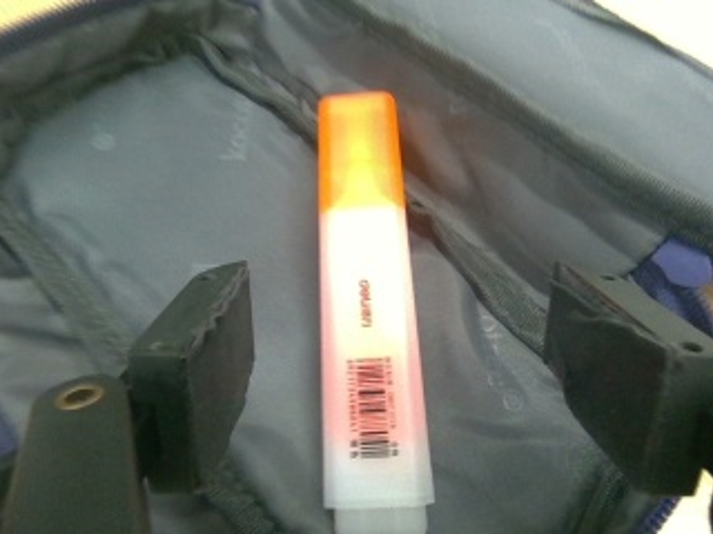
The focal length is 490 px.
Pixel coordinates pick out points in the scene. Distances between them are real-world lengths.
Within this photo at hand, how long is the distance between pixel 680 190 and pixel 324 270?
0.09 meters

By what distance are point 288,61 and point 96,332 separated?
0.11 meters

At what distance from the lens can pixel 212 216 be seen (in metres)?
0.16

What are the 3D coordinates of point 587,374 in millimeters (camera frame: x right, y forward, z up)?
(41, 85, -19)

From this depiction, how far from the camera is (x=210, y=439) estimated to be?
0.242ft

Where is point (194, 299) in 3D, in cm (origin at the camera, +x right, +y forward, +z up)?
(-2.8, 8.3, -0.6)

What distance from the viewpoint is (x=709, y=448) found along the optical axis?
0.221 feet

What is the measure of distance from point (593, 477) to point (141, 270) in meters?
0.14

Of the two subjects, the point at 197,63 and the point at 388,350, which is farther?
the point at 197,63

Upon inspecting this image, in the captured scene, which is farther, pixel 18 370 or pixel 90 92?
pixel 90 92

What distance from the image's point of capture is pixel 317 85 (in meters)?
0.17

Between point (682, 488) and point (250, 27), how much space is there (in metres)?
0.18

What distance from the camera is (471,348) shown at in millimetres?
141

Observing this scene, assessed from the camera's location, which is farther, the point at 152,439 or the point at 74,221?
the point at 74,221

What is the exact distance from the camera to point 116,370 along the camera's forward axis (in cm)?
13.0

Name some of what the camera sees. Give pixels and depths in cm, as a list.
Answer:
- orange-capped highlighter (368, 310): 12.4 cm

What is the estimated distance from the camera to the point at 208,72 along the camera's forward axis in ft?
0.60

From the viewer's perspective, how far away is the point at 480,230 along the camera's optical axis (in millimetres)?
154
